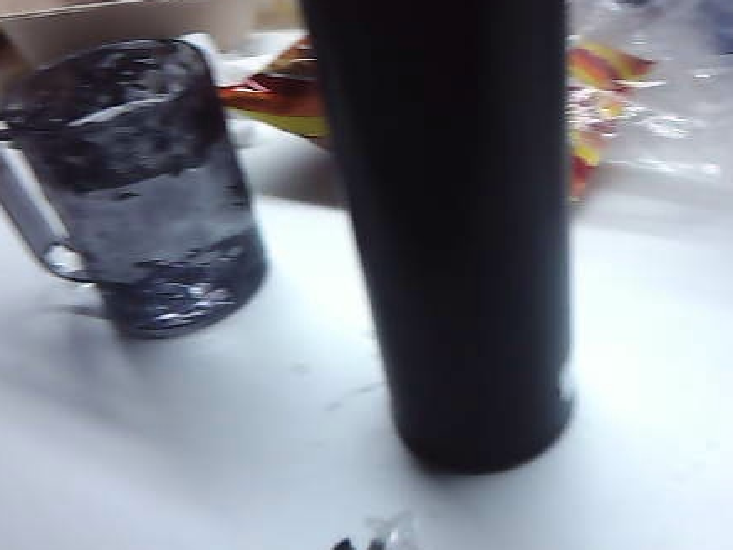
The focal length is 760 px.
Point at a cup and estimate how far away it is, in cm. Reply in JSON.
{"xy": [116, 124], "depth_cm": 25.9}
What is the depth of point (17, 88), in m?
0.290
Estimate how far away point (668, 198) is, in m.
0.352
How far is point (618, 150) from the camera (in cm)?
36.9
